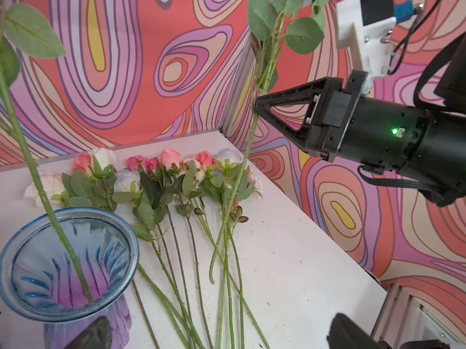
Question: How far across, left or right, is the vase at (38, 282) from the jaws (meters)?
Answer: Roughly 0.152 meters left for the vase at (38, 282).

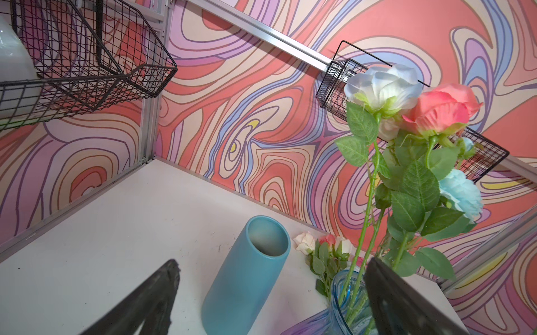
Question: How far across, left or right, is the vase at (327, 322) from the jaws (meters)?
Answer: Roughly 0.077 meters right for the vase at (327, 322).

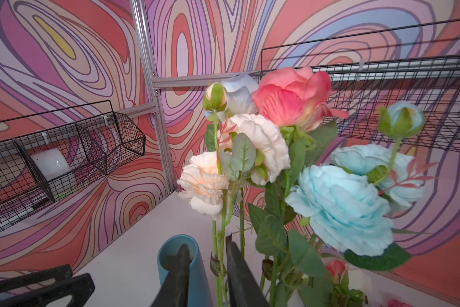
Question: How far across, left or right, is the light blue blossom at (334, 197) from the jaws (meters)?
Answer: Roughly 0.100 meters right for the light blue blossom at (334, 197).

